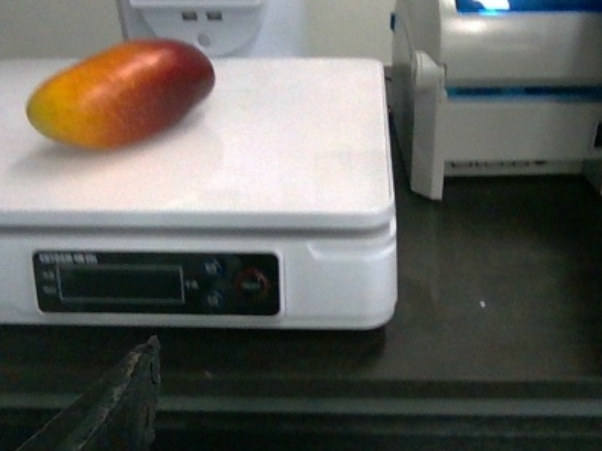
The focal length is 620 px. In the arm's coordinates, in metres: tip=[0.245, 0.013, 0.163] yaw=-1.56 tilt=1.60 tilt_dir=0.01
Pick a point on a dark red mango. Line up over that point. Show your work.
Dark red mango: at (124, 93)
Spot straight below the gripper: below the picture
Error right in the picture ~ -0.143 m
Error up in the picture ~ 0.270 m
Picture right, in the arm's axes = (cos(yaw), sin(yaw)) = (cos(-1.56), sin(-1.56)) = (0.011, -1.000)
Picture up, in the arm's axes = (-sin(yaw), cos(yaw)) = (1.000, 0.011)
Move = error right * picture right + error up * picture up = -0.143 * (0.011, -1.000) + 0.270 * (1.000, 0.011) = (0.268, 0.146) m
Target = tip + move = (0.245, 0.013) + (0.268, 0.146) = (0.513, 0.159) m
Length of the move = sqrt(0.268**2 + 0.146**2) = 0.305 m
Lined up to begin with (within 0.02 m)? 0.305 >= 0.02, so no
